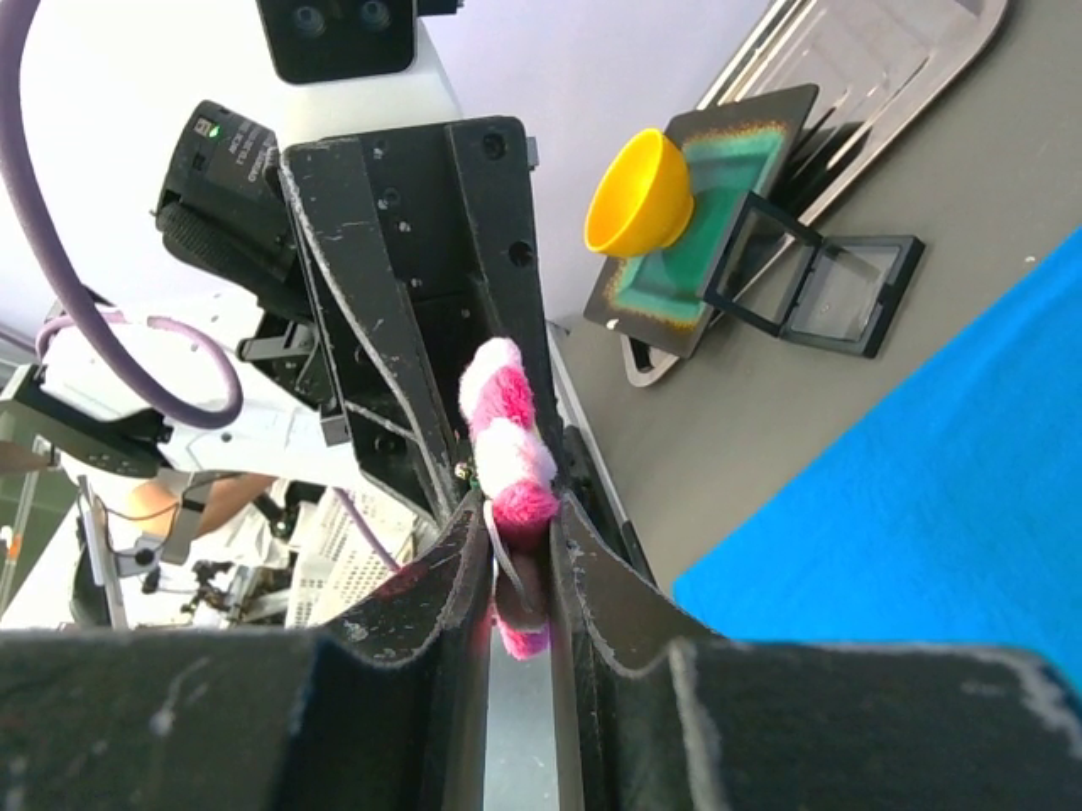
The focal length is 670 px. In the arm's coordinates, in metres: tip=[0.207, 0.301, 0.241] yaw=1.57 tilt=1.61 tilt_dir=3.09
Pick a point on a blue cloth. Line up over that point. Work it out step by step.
Blue cloth: at (934, 524)
Where the gripper would land: (1061, 696)
Gap right in the picture: about -0.013 m
Gap up in the picture: about 0.080 m
Picture right, in the arm's axes = (cos(yaw), sin(yaw)) = (cos(1.57), sin(1.57)) = (0.001, 1.000)
Picture up, in the arm's axes = (-sin(yaw), cos(yaw)) = (-1.000, 0.001)
Move = gap right * picture right + gap up * picture up = -0.013 * (0.001, 1.000) + 0.080 * (-1.000, 0.001) = (-0.080, -0.013) m
Goal = tip + move = (0.207, 0.301) + (-0.080, -0.013) = (0.127, 0.288) m
Length of the move = sqrt((-0.080)^2 + (-0.013)^2) = 0.081 m
Lined up before the move (within 0.02 m)? 0.081 >= 0.02, so no
